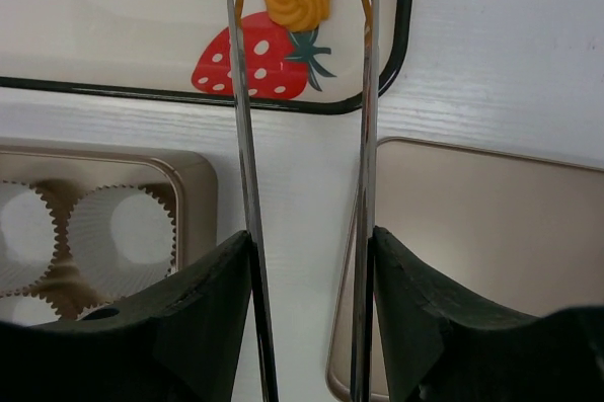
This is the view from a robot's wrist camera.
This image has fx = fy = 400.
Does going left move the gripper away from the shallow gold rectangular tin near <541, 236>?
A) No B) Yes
B
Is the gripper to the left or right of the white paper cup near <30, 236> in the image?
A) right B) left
A
